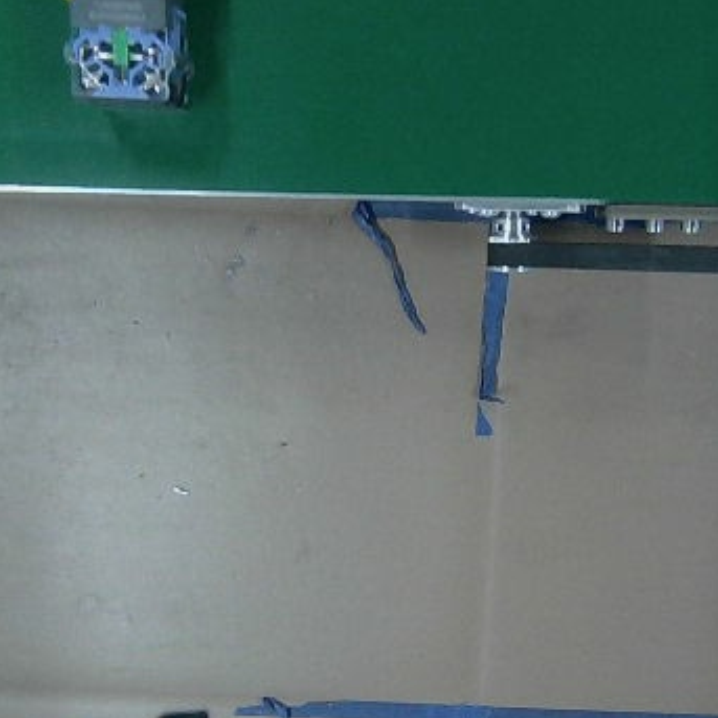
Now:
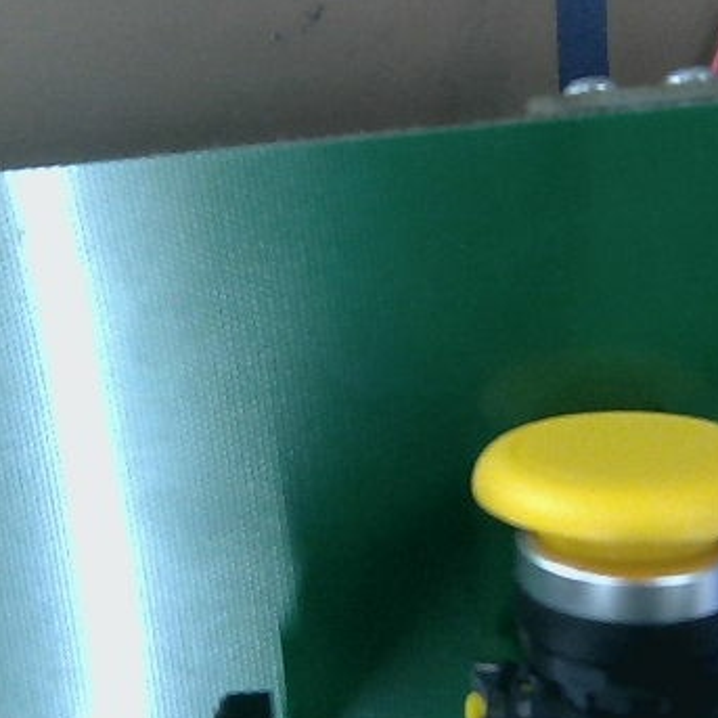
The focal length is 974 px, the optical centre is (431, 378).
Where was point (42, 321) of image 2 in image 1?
out of view
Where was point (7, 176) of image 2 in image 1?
out of view
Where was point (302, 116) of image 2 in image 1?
out of view
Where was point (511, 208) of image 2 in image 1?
out of view
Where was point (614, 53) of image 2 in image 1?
out of view
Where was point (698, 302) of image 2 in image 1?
out of view
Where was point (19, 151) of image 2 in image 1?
out of view
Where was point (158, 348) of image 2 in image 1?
out of view
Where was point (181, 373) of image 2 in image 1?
out of view
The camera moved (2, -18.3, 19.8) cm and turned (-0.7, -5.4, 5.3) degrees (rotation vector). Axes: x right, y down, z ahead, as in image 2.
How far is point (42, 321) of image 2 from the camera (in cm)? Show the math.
Same point in image 1: out of view, so can't triangulate
Depth by eye ≈ 15.1 cm
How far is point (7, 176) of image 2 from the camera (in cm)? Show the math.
Same point in image 1: out of view, so can't triangulate
Depth by eye ≈ 14.7 cm
